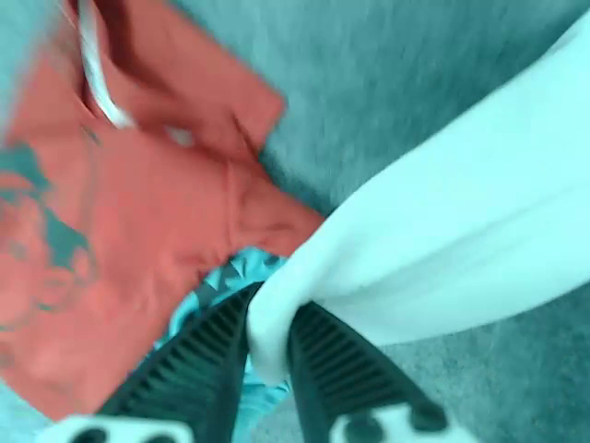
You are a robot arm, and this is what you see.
(1) Who's farther from the camera here, the surface at (92, 145) or the surface at (70, 427)? Format: JSON
Solution: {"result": "surface at (92, 145)"}
(2) Who's farther from the camera here, the surface at (144, 343) or the surface at (185, 112)? Format: JSON
Solution: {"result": "surface at (185, 112)"}
(3) Depth of the surface at (212, 80) from the viewer, in centimeters? No need to be exact. Format: JSON
Solution: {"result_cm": 24}
